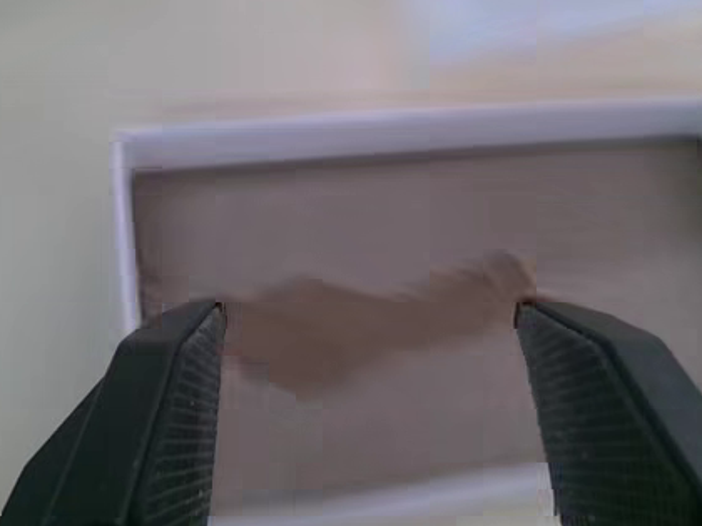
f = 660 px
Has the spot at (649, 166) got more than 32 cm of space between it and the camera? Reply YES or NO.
NO.
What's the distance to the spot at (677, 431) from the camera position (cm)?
6.4 cm.
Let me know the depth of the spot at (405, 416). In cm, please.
15.7 cm.
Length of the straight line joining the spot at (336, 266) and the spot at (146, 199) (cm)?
5.2 cm.
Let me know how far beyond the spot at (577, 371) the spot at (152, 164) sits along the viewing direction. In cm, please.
9.0 cm.
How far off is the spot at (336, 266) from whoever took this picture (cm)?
17.1 cm.
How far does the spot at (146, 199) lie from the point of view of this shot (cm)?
16.7 cm.
